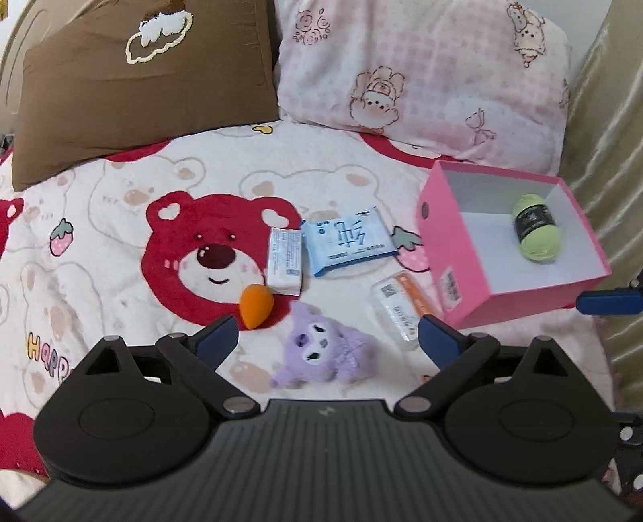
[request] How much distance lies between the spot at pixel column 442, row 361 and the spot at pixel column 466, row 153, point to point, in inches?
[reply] About 21.5 inches, straight-line.
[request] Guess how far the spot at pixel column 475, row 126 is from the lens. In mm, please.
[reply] 494 millimeters.
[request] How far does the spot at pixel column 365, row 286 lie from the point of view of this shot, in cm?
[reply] Around 38.9 centimeters.
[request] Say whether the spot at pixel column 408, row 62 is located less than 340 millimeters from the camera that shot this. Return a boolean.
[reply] false
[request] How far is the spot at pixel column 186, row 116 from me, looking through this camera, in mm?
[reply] It's roughly 469 millimeters from the lens.
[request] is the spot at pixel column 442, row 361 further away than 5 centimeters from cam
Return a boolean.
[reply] true
